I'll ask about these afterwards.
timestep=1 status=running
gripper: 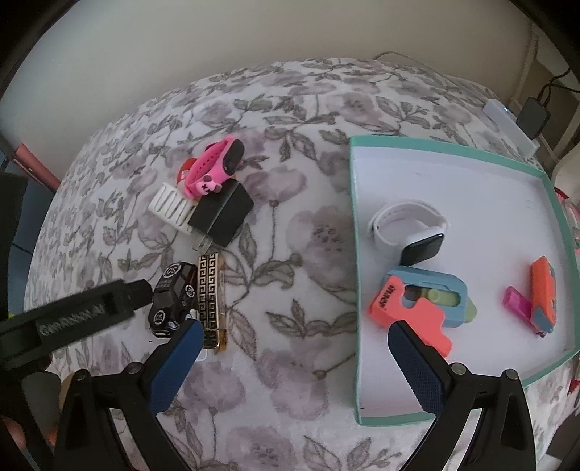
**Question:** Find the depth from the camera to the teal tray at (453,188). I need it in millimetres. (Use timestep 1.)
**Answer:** Estimated at 172 mm.

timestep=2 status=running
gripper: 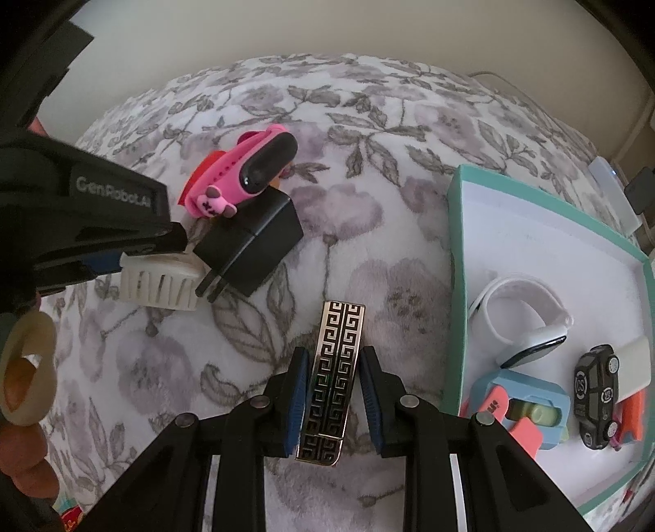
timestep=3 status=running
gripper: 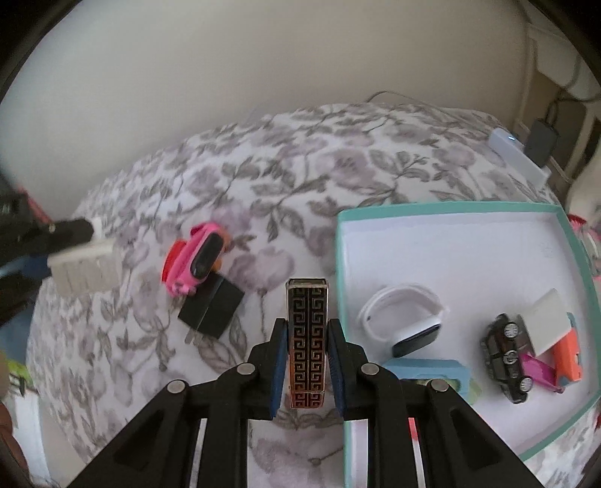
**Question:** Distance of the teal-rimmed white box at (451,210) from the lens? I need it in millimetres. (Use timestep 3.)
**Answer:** Approximately 176 mm.

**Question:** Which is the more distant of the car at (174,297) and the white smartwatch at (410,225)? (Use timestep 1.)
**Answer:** The white smartwatch is the more distant one.

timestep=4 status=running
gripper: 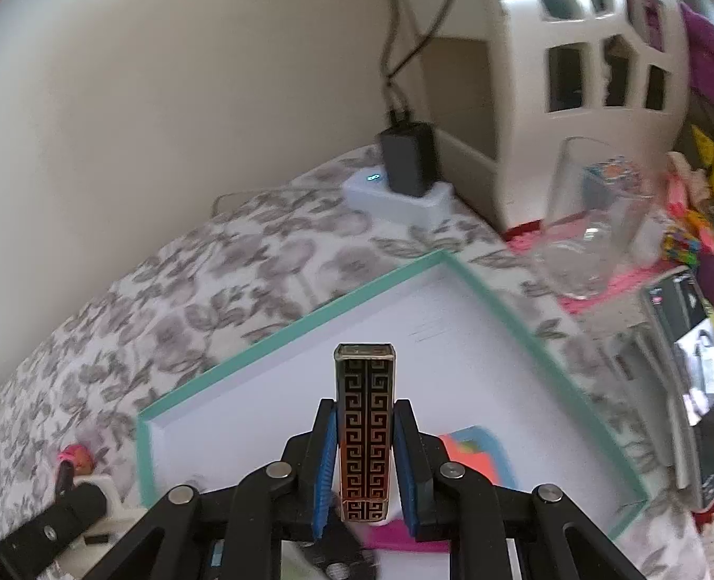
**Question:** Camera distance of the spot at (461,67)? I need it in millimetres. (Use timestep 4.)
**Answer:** Somewhere near 351 mm.

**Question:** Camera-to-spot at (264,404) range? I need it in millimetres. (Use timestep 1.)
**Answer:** About 143 mm from the camera.

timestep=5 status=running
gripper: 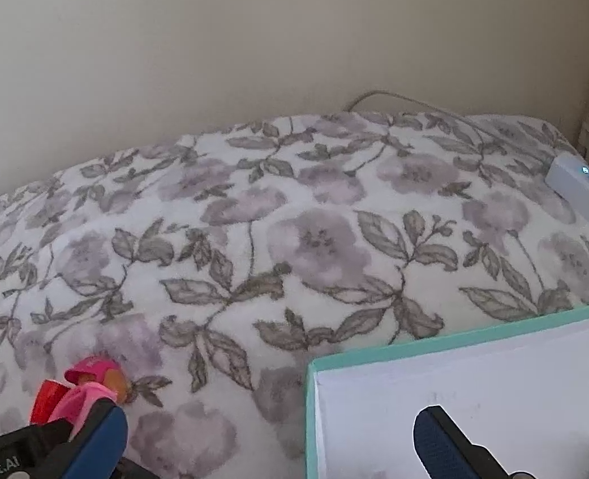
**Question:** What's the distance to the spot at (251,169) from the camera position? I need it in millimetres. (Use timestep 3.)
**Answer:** Depth: 288 mm.

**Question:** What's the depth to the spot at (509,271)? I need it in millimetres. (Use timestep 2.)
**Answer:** I'd say 131 mm.

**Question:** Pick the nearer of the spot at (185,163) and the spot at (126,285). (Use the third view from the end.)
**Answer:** Closer: the spot at (126,285)

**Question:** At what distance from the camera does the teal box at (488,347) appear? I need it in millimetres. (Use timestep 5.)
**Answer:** Somewhere near 171 mm.

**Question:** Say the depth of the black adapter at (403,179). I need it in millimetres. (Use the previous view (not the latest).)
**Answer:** The camera is 287 mm from the black adapter at (403,179).

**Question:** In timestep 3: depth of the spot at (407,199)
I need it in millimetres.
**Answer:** About 218 mm from the camera.

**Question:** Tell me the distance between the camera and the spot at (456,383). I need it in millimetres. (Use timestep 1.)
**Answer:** It's about 52 mm away.

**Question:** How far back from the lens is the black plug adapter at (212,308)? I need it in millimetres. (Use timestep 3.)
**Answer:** The camera is 172 mm from the black plug adapter at (212,308).

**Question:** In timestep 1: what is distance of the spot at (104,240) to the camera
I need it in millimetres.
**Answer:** The depth is 237 mm.

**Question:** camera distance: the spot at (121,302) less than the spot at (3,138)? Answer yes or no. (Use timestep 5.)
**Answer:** Yes

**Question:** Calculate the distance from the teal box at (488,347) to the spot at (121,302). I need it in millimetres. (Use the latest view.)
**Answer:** Close to 252 mm.

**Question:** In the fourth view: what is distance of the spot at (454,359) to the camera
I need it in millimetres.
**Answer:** Around 210 mm.

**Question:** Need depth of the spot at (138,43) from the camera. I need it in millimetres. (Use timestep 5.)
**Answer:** Maybe 344 mm.

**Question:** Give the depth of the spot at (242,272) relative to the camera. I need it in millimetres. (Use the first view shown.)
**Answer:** It's 184 mm away.

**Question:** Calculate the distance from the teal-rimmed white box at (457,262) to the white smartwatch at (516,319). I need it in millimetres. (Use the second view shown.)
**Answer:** I get 56 mm.

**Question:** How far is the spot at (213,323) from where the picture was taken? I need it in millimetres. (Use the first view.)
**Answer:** 158 mm from the camera.

